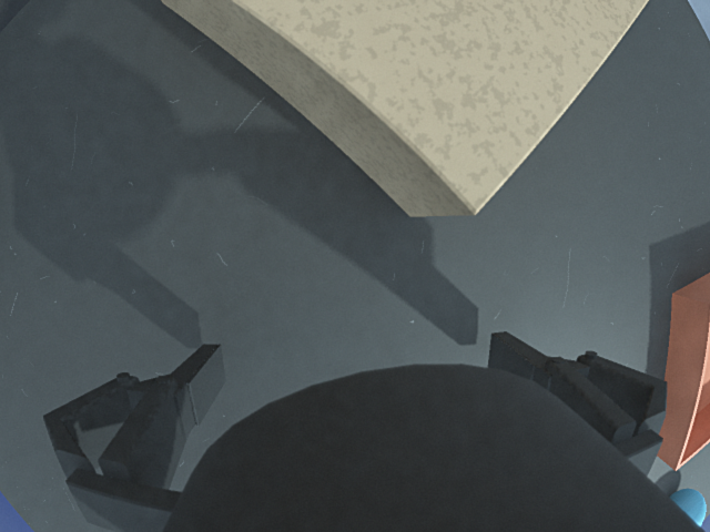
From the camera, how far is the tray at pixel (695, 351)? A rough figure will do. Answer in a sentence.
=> From the lens, the tray at pixel (695, 351) is about 13cm away.
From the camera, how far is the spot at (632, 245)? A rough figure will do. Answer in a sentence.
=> From the lens, the spot at (632, 245) is about 14cm away.
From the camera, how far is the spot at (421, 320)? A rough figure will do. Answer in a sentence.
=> From the lens, the spot at (421, 320) is about 14cm away.
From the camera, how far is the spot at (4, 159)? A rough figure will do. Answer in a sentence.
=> From the lens, the spot at (4, 159) is about 12cm away.
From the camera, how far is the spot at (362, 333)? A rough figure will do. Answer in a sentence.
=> From the lens, the spot at (362, 333) is about 14cm away.
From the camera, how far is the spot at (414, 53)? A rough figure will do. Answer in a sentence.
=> From the lens, the spot at (414, 53) is about 6cm away.
